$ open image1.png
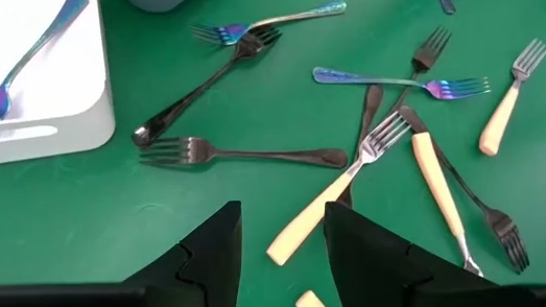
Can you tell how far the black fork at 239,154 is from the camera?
33.0 centimetres
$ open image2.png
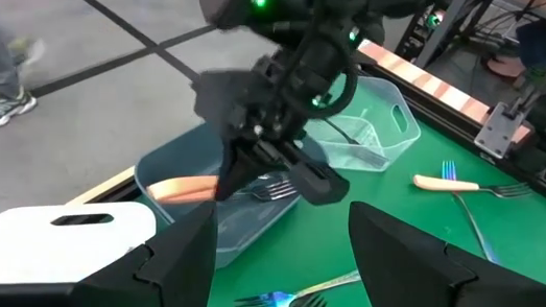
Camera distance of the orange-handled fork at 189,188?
35.2 centimetres
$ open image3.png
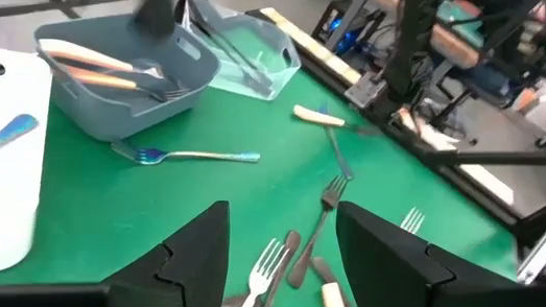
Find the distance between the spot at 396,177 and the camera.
63.5 centimetres
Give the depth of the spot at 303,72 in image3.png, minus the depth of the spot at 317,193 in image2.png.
48.8 centimetres
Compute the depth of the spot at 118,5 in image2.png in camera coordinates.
232.9 centimetres
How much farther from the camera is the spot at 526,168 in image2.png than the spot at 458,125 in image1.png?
17.6 centimetres
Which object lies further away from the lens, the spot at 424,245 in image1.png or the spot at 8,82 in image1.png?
the spot at 424,245 in image1.png
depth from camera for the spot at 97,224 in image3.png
32.6 centimetres
